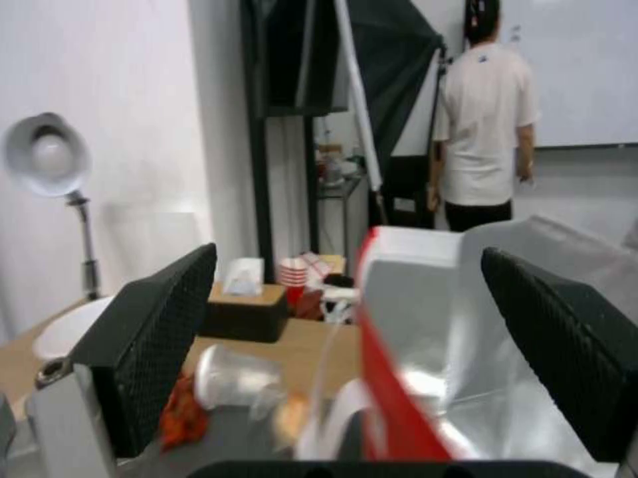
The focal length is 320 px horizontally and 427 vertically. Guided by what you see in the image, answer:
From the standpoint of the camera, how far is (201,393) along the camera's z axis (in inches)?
21.30

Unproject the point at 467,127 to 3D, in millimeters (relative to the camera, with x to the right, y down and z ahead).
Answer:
(768, -447, 1675)

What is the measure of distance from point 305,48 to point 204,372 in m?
0.755

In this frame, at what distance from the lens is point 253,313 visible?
0.739 m

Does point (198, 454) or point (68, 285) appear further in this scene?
point (68, 285)

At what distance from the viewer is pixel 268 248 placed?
963mm

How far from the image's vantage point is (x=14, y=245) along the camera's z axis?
1.041 m

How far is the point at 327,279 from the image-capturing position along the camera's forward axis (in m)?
1.290

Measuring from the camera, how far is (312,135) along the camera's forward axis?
4.474ft

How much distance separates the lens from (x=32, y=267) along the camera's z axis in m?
1.045

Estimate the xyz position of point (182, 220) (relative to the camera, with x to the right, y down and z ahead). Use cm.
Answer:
(-34.7, -4.0, 80.1)

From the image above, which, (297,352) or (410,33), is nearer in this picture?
(297,352)

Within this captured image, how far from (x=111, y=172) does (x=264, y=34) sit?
515mm

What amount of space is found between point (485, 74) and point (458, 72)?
5.06 inches

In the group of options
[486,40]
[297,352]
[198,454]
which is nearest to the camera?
[198,454]

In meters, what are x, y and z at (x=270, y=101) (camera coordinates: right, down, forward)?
(-0.131, -0.269, 0.824)

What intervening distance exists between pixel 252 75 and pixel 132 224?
46.2 cm

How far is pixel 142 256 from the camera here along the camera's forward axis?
0.918 meters

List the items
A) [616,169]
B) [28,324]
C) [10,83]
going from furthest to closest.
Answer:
[616,169] → [28,324] → [10,83]

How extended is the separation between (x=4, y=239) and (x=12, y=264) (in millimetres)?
67

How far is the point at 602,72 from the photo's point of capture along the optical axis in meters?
1.864

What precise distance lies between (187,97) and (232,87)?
15.7cm
